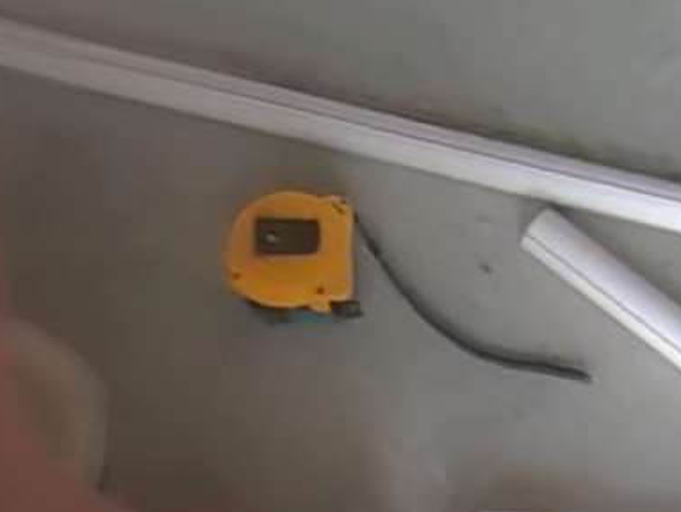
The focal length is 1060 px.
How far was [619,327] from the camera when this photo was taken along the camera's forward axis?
0.540 m

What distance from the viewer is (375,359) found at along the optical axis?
0.552 m

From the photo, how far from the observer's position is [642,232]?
56.5 centimetres

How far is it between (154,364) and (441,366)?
0.147m

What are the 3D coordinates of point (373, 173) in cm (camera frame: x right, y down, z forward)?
(1.9, -4.5, 59.6)

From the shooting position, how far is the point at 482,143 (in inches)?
22.91

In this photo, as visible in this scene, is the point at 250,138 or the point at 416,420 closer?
the point at 416,420

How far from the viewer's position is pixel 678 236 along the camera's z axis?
0.560 meters

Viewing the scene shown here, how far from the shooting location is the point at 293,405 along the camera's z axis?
0.547 metres

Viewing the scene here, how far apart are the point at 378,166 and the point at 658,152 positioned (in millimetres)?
160

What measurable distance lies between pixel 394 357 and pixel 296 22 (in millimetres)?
249

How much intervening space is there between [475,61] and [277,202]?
16.8 centimetres

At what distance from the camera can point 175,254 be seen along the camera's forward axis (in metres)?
0.585

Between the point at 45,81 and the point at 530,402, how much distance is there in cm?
32.7

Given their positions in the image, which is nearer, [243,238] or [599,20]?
[243,238]

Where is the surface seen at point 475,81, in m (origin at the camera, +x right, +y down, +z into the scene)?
(0.081, -0.104, 0.640)

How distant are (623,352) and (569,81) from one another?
176mm

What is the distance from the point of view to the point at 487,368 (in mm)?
545

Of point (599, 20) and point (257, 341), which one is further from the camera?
point (599, 20)

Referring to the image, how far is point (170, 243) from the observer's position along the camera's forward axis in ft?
1.933

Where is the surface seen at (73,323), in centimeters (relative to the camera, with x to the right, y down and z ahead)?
(-13.6, 3.6, 56.7)
